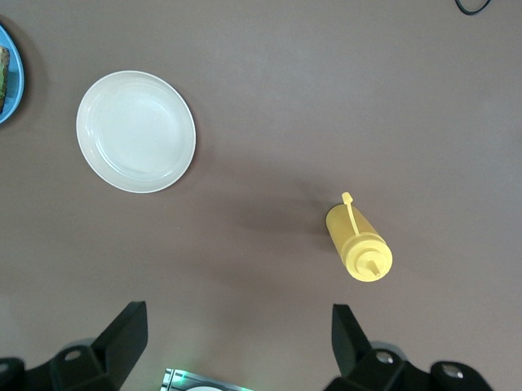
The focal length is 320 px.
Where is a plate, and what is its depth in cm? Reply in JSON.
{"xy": [134, 122], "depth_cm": 53.0}
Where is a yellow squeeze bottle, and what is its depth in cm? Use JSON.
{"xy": [364, 254], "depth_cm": 40.3}
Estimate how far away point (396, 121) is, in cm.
52.2
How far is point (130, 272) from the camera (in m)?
0.612
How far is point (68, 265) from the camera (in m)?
0.611
